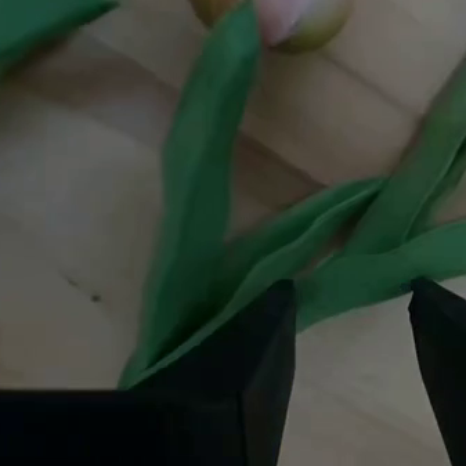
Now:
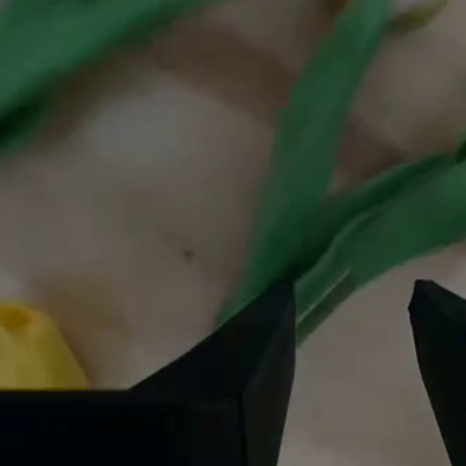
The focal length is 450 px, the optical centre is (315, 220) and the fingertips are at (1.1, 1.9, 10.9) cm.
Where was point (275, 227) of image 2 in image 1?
[168, 274]
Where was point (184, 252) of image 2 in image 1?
[89, 295]
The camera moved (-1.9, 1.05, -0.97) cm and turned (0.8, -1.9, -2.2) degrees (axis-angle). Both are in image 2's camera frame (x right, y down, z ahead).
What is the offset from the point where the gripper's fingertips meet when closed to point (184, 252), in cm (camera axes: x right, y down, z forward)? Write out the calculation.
Match in image 1: (89, 295)
Lens distortion: small
Without the rotation = (89, 295) rotated by (-0.8, 1.9, 2.2) degrees = (104, 292)
Shift in x = 104 - 184 = -80 px
Pixels from centre = 104 - 315 = -211 px
Depth = (focal length · move right - pixels from centre · move ahead) / shift = (450 · (-1.9) - (-211) · (-0.97)) / (-80) = (-855 - 204.67) / (-80) = -1059.67 / (-80) = 13.2 cm
Right of the camera = (x - centre x) · depth / focal length = (184 - 315) · 13.2 / 450 = -3.8 cm
Down from the camera = (y - centre y) · depth / focal length = (252 - 220) · 13.2 / 450 = 0.9 cm
Offset = (right, down, depth) - fingertips = (-3.8, 0.9, 13.2) - (1.1, 1.9, 10.9) = (-4.9, -1.0, 2.3) cm
Would closing now pinch that exact spot? no
